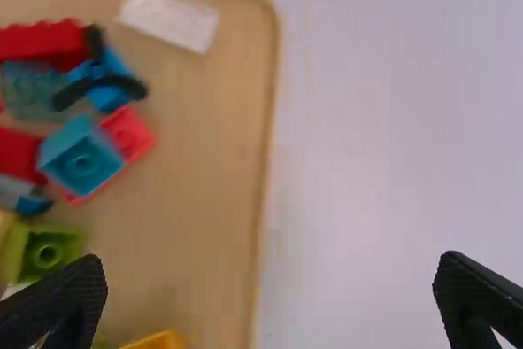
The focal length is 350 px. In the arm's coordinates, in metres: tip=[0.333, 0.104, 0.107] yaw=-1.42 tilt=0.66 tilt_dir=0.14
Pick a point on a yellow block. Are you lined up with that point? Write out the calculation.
Yellow block: pixel (165, 344)
Spot straight below the gripper: (269, 241)
Gap right in the picture ≈ -0.061 m
Gap up in the picture ≈ -0.057 m
Picture right, in the arm's axes = (cos(yaw), sin(yaw)) = (cos(-1.42), sin(-1.42)) = (0.150, -0.989)
Picture up, in the arm's axes = (-sin(yaw), cos(yaw)) = (0.989, 0.150)
Move = gap right × picture right + gap up × picture up = -0.061 × (0.150, -0.989) + (-0.057) × (0.989, 0.150) = (-0.066, 0.052) m
New position = tip + move = (0.333, 0.104) + (-0.066, 0.052) = (0.267, 0.156) m
Distance to move = √((-0.066)² + 0.052²) = 0.084 m
Lined up (within 0.02 m)? 0.084 ≥ 0.02, so no
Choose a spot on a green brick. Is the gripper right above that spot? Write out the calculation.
Green brick: pixel (38, 250)
Spot straight below the gripper: (269, 241)
Gap right in the picture ≈ -0.137 m
Gap up in the picture ≈ -0.003 m
Picture right, in the arm's axes = (cos(yaw), sin(yaw)) = (cos(-1.42), sin(-1.42)) = (0.150, -0.989)
Picture up, in the arm's axes = (-sin(yaw), cos(yaw)) = (0.989, 0.150)
Move = gap right × picture right + gap up × picture up = -0.137 × (0.150, -0.989) + (-0.003) × (0.989, 0.150) = (-0.024, 0.135) m
New position = tip + move = (0.333, 0.104) + (-0.024, 0.135) = (0.309, 0.239) m
Distance to move = √((-0.024)² + 0.135²) = 0.137 m
Lined up (within 0.02 m)? 0.137 ≥ 0.02, so no
